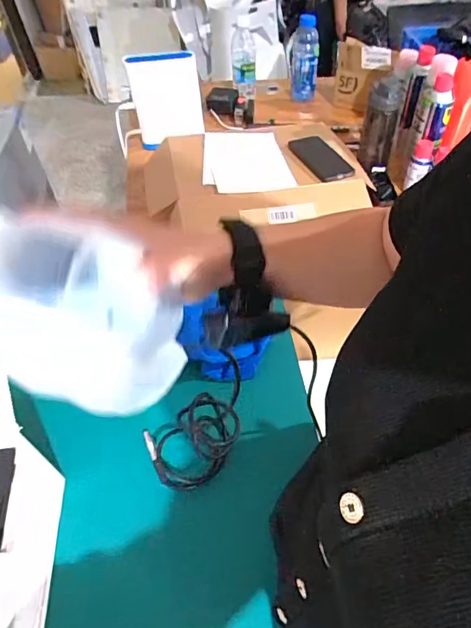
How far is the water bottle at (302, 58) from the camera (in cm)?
120.5
